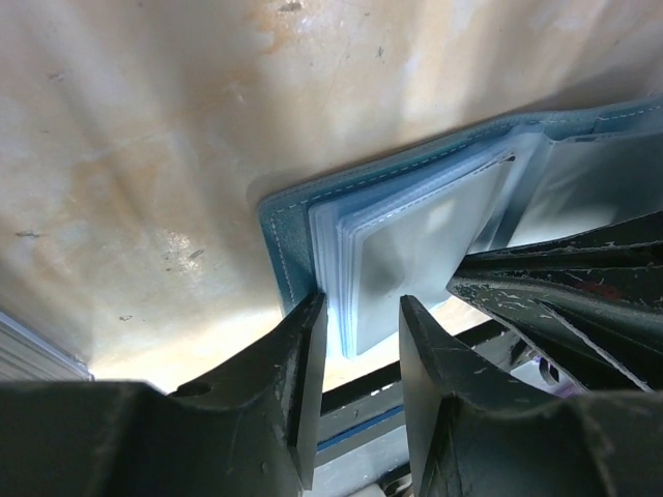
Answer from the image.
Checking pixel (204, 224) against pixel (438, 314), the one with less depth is pixel (204, 224).
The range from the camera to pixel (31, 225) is 0.089 m.
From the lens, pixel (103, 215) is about 0.093 m away.
